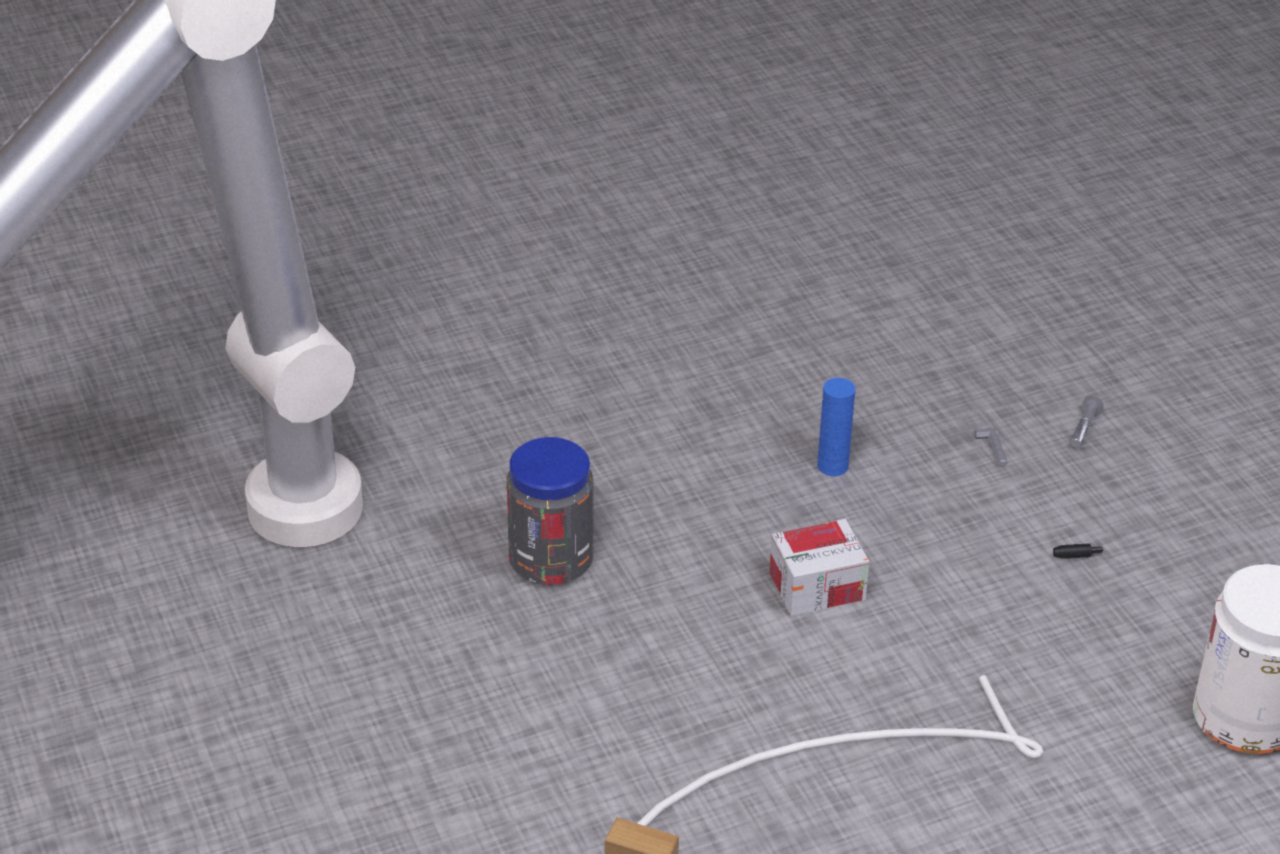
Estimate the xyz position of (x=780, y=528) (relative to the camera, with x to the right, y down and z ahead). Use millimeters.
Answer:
(121, 87, 2108)

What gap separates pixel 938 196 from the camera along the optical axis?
98.17 inches

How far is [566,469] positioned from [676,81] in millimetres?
782

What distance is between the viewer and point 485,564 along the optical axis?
2.069m

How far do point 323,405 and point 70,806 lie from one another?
1.245 ft

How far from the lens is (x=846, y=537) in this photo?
2.033 metres

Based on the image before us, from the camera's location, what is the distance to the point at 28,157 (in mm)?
1714

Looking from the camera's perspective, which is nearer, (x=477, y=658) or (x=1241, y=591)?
(x=1241, y=591)

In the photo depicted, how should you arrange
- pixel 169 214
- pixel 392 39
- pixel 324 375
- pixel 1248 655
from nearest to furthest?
pixel 1248 655 → pixel 324 375 → pixel 169 214 → pixel 392 39

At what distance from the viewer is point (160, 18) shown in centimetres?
172.7

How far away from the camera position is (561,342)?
90.63 inches

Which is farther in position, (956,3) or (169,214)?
(956,3)

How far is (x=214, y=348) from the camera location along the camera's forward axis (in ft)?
7.508

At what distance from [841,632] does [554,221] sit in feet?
2.065

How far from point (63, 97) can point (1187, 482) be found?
3.379ft

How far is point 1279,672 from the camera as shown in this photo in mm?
1850

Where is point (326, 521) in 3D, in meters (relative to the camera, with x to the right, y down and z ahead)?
(-0.265, 0.080, 2.067)
